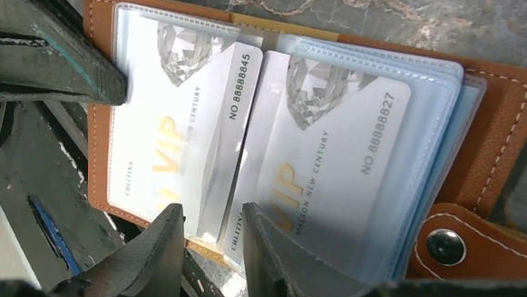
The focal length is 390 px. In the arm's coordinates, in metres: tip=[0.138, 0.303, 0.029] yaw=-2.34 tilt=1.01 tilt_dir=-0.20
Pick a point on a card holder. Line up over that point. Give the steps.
Card holder: at (519, 86)
Where the gripper would land: (228, 207)
Offset right in the image ≈ 0.090 m
Offset up in the image ≈ 0.042 m
Image right, in the arm's axes = (cos(yaw), sin(yaw)) = (cos(-2.34), sin(-2.34)) = (-0.696, -0.718)
Image up, in the arm's axes = (-sin(yaw), cos(yaw)) = (0.718, -0.696)
Move = offset right × image right + offset up × image up = 0.090 × (-0.696, -0.718) + 0.042 × (0.718, -0.696) = (-0.032, -0.094) m
Target = tip + move = (0.138, 0.303) + (-0.032, -0.094) = (0.106, 0.209) m
Length of the move = √((-0.032)² + (-0.094)²) = 0.099 m
Lined up already (within 0.02 m)? 0.099 ≥ 0.02, so no
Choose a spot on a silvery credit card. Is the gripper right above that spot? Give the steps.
Silvery credit card: at (177, 130)
Where the gripper would land: (228, 207)
Offset right in the image ≈ -0.020 m
Offset up in the image ≈ 0.031 m
Image right, in the arm's axes = (cos(yaw), sin(yaw)) = (cos(-2.34), sin(-2.34)) = (-0.696, -0.718)
Image up, in the arm's axes = (-sin(yaw), cos(yaw)) = (0.718, -0.696)
Move = offset right × image right + offset up × image up = -0.020 × (-0.696, -0.718) + 0.031 × (0.718, -0.696) = (0.036, -0.007) m
Target = tip + move = (0.138, 0.303) + (0.036, -0.007) = (0.174, 0.296) m
Length of the move = √(0.036² + (-0.007)²) = 0.037 m
Lined up (within 0.02 m)? 0.037 ≥ 0.02, so no
